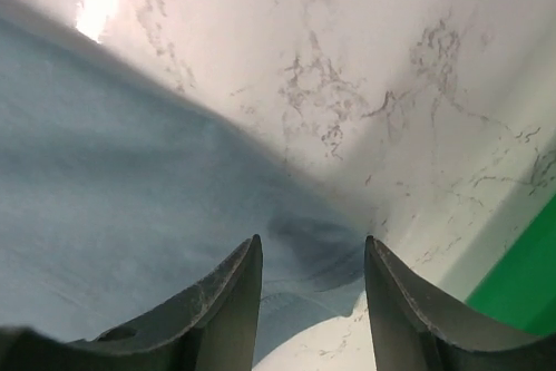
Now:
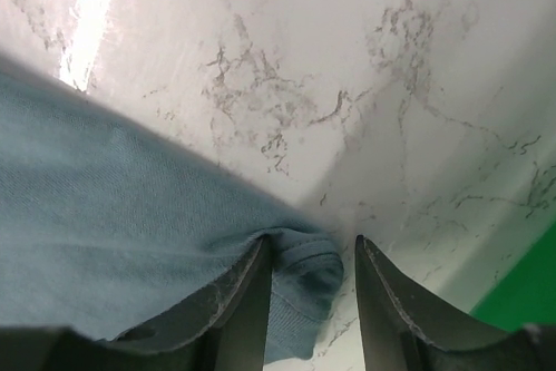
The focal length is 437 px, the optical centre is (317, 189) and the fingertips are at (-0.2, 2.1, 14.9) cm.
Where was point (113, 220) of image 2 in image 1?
[197, 195]
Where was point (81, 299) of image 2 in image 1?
[161, 265]
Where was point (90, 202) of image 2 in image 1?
[178, 178]
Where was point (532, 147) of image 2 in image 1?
[533, 136]
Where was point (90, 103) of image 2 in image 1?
[187, 99]
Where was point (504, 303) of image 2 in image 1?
[512, 272]
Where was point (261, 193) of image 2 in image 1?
[318, 175]
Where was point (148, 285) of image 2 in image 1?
[215, 256]
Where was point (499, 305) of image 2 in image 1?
[508, 274]
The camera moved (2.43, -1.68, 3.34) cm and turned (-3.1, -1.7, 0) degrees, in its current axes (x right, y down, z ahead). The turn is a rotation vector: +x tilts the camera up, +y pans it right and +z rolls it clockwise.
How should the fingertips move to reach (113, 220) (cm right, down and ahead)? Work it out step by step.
Match in image 1: (197, 195)
Lens distortion: small
Corrected for the turn = (197, 195) rotated by (3.1, 1.7, 0) degrees = (211, 171)
Parallax in x = 211 - 113 = 98 px
Pixels from centre = 211 - 317 = -106 px
Depth = (focal length * move right - pixels from centre * move ahead) / parallax = (437 * 2.43 - (-106) * 3.34) / 98 = (1061.91 - (-354.04)) / 98 = 1415.95 / 98 = 14.4 cm
Right of the camera = (x - centre x) * depth / focal length = (113 - 317) * 14.4 / 437 = -6.7 cm
Down from the camera = (y - centre y) * depth / focal length = (220 - 189) * 14.4 / 437 = 1.0 cm
Offset = (right, down, depth) - fingertips = (-6.7, 1.0, 14.4) - (-0.2, 2.1, 14.9) = (-6.5, -1.1, -0.5) cm
Between the fingers? no
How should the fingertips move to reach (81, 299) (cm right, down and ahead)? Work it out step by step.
Match in image 1: (161, 265)
Lens distortion: small
Corrected for the turn = (161, 265) rotated by (3.1, 1.7, 0) degrees = (177, 240)
Parallax in x = 177 - 81 = 96 px
Pixels from centre = 177 - 317 = -140 px
Depth = (focal length * move right - pixels from centre * move ahead) / parallax = (437 * 2.43 - (-140) * 3.34) / 96 = (1061.91 - (-467.6)) / 96 = 1529.51 / 96 = 15.9 cm
Right of the camera = (x - centre x) * depth / focal length = (81 - 317) * 15.9 / 437 = -8.6 cm
Down from the camera = (y - centre y) * depth / focal length = (299 - 189) * 15.9 / 437 = 4.0 cm
Offset = (right, down, depth) - fingertips = (-8.6, 4.0, 15.9) - (-0.2, 2.1, 14.9) = (-8.4, 1.9, 1.0) cm
Between the fingers? no
